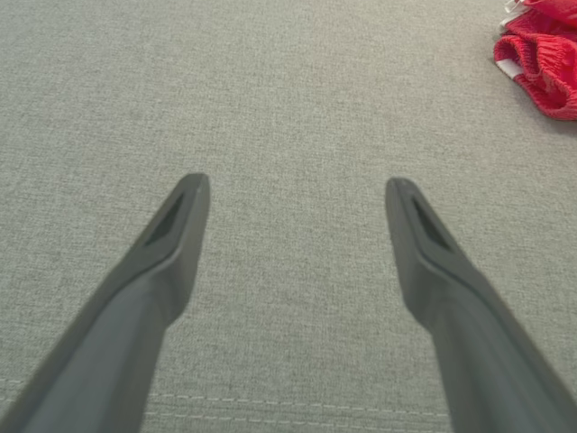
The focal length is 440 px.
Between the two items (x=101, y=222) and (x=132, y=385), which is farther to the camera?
(x=101, y=222)

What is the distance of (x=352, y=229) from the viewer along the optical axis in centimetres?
24.4

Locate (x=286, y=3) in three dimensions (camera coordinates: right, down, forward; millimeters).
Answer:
(-1, -189, 371)

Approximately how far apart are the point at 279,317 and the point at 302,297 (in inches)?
0.60

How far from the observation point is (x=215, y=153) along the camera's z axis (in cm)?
25.8

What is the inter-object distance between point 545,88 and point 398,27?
13.0 cm

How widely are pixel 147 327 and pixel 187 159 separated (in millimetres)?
190

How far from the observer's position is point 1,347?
0.655 feet

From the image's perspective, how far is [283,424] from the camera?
0.699ft

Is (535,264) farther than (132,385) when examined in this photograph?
Yes

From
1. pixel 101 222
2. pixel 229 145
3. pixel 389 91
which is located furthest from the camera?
pixel 389 91

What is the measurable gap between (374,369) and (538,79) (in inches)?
9.14

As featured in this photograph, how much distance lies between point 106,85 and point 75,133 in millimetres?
45

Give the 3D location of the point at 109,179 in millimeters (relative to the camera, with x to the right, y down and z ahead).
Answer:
(-98, -21, 242)

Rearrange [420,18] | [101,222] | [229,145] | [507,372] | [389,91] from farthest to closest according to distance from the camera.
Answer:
[420,18] > [389,91] > [229,145] > [101,222] > [507,372]

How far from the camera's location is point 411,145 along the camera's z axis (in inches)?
11.04

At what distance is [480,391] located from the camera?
6.5 cm

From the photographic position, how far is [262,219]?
9.47 inches

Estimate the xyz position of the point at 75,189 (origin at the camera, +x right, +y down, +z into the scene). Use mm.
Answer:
(-115, -15, 236)

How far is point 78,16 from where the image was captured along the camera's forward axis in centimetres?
32.9

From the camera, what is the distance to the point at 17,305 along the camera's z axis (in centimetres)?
20.6

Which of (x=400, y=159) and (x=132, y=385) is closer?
(x=132, y=385)

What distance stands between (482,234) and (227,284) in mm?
145
